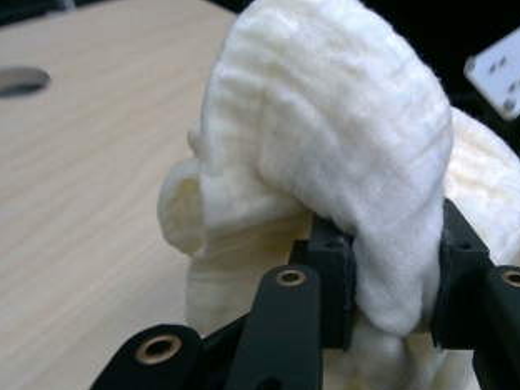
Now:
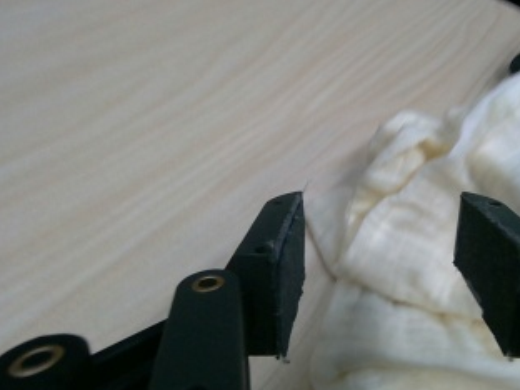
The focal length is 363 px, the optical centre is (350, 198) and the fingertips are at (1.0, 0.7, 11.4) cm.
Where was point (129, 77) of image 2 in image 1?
[59, 194]
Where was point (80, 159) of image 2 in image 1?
[15, 277]
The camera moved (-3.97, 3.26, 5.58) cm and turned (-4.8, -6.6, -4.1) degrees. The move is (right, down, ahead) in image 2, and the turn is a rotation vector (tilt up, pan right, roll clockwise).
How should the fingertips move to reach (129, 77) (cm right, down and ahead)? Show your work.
In image 1: (59, 194)
Lens distortion: small
Without the rotation = (59, 194) rotated by (4.8, 6.6, 4.1) degrees = (123, 147)
Parallax in y = 147 − 77 = 70 px
Pixels from centre = 147 − 198 = -51 px
Depth = (focal length × move down − pixels from centre × move ahead) / parallax = (363 × 3.26 − (-51) × 5.58) / 70 = (1183.38 − (-284.58)) / 70 = 1467.96 / 70 = 21.0 cm
Right of the camera ≈ -13.0 cm
Down from the camera ≈ -7.1 cm
Offset = (right, down, depth) − fingertips = (-13.0, -7.1, 21.0) − (1.0, 0.7, 11.4) = (-14.0, -7.8, 9.6) cm
Between the fingers? no
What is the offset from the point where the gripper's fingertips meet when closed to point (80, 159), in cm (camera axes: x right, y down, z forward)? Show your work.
In image 1: (15, 277)
Lens distortion: small
Without the rotation = (15, 277) rotated by (4.8, 6.6, 4.1) degrees = (85, 220)
Parallax in y = 220 − 159 = 61 px
Pixels from centre = 220 − 198 = 22 px
Depth = (focal length × move down − pixels from centre × move ahead) / parallax = (363 × 3.26 − 22 × 5.58) / 61 = (1183.38 − 122.76) / 61 = 1060.62 / 61 = 17.4 cm
Right of the camera ≈ -13.1 cm
Down from the camera ≈ -1.9 cm
Offset = (right, down, depth) − fingertips = (-13.1, -1.9, 17.4) − (1.0, 0.7, 11.4) = (-14.1, -2.6, 6.0) cm
Between the fingers? no
